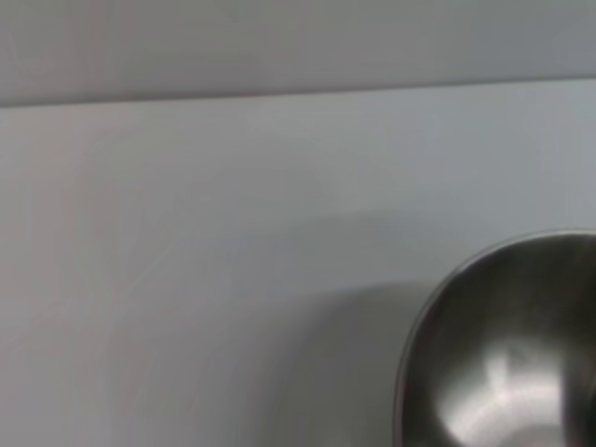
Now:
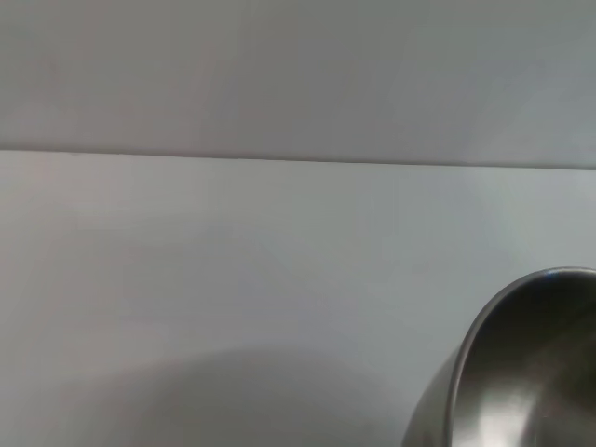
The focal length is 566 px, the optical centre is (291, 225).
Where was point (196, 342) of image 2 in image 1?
[444, 231]
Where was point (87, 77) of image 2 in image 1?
[339, 22]
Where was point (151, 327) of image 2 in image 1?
[405, 219]
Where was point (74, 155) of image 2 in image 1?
[329, 92]
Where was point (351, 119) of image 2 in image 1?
[583, 24]
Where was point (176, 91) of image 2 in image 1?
[412, 22]
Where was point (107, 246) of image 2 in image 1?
[363, 159]
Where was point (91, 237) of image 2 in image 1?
[350, 154]
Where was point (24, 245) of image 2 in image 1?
[302, 161]
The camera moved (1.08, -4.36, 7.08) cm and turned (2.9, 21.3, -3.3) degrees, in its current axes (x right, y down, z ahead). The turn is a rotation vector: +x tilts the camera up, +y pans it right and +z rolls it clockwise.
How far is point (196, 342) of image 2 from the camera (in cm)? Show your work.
Match in image 1: (444, 231)
Lens distortion: small
Without the rotation = (444, 231) rotated by (-2.9, -21.3, 3.3) degrees = (229, 262)
Shift in y = 262 - 342 = -80 px
Pixels from centre = 262 - 225 = 37 px
Depth = (focal length * move down - pixels from centre * move ahead) / shift = (566 * (-4.36) - 37 * 7.08) / (-80) = (-2467.76 - 261.96) / (-80) = -2729.72 / (-80) = 34.1 cm
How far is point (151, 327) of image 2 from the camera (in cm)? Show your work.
Match in image 1: (405, 219)
Lens distortion: small
Without the rotation = (405, 219) rotated by (-2.9, -21.3, 3.3) degrees = (191, 248)
Shift in y = 248 - 327 = -79 px
Pixels from centre = 248 - 225 = 23 px
Depth = (focal length * move down - pixels from centre * move ahead) / shift = (566 * (-4.36) - 23 * 7.08) / (-79) = (-2467.76 - 162.84) / (-79) = -2630.6 / (-79) = 33.3 cm
